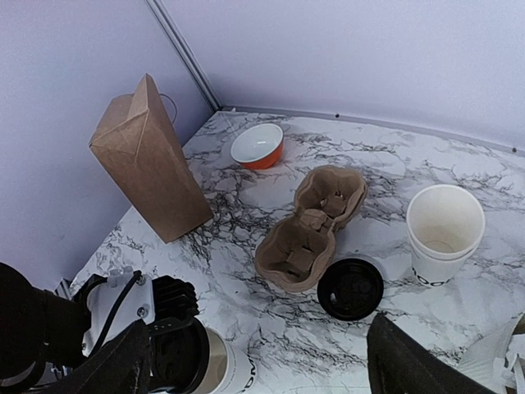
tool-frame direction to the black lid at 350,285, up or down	Down
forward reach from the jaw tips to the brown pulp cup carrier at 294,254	0.280 m
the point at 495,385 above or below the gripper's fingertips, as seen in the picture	Below
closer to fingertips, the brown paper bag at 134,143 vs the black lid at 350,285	The black lid
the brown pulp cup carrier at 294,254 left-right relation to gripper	Right
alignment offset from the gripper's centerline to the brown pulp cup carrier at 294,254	0.059 m to the right; 0.181 m down
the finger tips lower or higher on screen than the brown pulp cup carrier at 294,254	Lower
